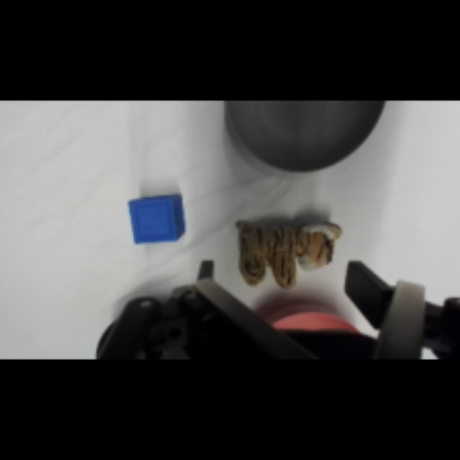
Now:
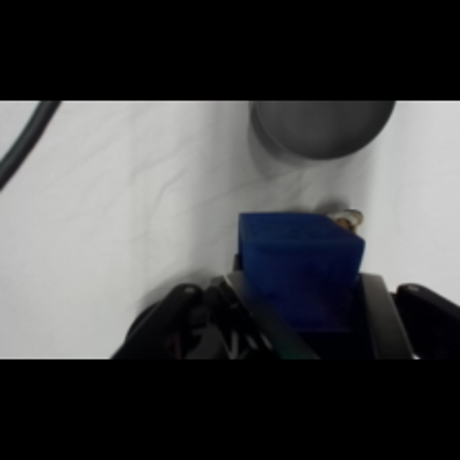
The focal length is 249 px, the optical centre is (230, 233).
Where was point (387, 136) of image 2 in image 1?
[376, 139]
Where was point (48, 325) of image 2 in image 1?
[24, 326]
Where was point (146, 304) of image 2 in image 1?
[121, 309]
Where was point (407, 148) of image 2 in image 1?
[397, 153]
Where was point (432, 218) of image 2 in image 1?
[417, 228]
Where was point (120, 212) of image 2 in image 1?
[88, 216]
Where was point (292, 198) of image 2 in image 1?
[270, 204]
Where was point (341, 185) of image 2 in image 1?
[323, 192]
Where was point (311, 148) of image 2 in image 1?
[291, 153]
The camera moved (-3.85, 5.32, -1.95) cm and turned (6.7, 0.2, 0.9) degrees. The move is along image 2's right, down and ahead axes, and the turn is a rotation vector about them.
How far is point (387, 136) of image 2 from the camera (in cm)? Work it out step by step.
Same point in image 1: (376, 139)
Lens distortion: small
With the camera's turn undone = (376, 139) rotated by (-6.7, -0.2, -0.9) degrees = (368, 169)
Parallax in y = 169 - 136 = 33 px
Pixels from centre = 169 - 233 = -64 px
Depth = (focal length * move down - pixels from centre * move ahead) / parallax = (249 * 5.32 - (-64) * (-1.95)) / 33 = (1324.68 - 124.8) / 33 = 1199.88 / 33 = 36.4 cm
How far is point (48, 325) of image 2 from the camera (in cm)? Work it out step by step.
Same point in image 1: (24, 326)
Lens distortion: small
With the camera's turn undone = (24, 326) rotated by (-6.7, -0.2, -0.9) degrees = (13, 365)
Parallax in y = 365 - 325 = 40 px
Pixels from centre = 365 - 233 = 132 px
Depth = (focal length * move down - pixels from centre * move ahead) / parallax = (249 * 5.32 - 132 * (-1.95)) / 40 = (1324.68 - (-257.4)) / 40 = 1582.08 / 40 = 39.6 cm
